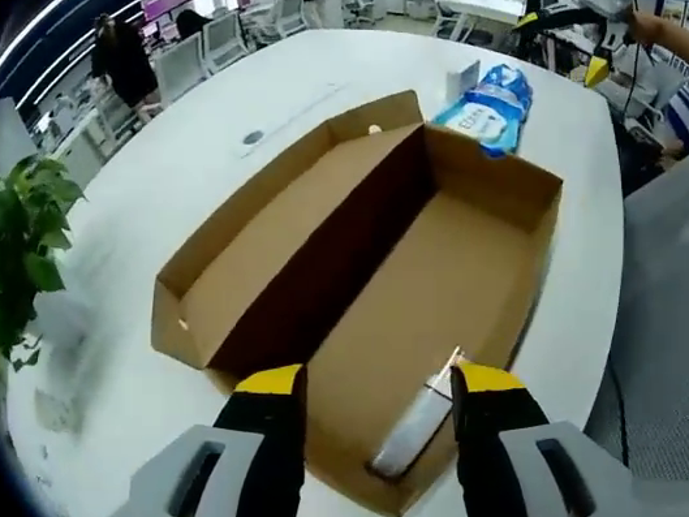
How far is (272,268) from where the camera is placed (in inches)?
7.61

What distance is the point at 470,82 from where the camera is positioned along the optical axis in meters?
0.398

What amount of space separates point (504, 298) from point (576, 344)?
9.7 centimetres

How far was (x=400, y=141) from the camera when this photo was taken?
0.230m

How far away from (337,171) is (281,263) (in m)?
0.128

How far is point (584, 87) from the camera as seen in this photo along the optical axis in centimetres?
42.6

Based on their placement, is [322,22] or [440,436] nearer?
[440,436]

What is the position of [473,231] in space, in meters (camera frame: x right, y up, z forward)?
(0.137, 0.029, 0.271)

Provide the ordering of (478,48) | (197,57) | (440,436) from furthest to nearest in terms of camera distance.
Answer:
(197,57) > (478,48) > (440,436)

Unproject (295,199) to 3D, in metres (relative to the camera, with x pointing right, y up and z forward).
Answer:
(-0.053, 0.061, 0.282)

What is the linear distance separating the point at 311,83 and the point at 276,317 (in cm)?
53.4

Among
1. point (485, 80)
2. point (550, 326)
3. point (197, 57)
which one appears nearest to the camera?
point (550, 326)

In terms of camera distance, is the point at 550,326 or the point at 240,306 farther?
the point at 550,326

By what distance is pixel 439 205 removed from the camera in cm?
29.6

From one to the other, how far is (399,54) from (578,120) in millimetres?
476

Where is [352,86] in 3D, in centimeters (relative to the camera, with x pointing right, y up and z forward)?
(0.6, 34.7, 48.1)

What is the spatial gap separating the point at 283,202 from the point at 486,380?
0.889ft

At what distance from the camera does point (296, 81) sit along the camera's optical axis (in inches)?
21.37

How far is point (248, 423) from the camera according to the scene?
69 mm

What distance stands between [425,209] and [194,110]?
68.1 centimetres

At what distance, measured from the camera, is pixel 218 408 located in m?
0.225

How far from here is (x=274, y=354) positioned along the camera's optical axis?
20.8 cm

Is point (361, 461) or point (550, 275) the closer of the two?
point (361, 461)
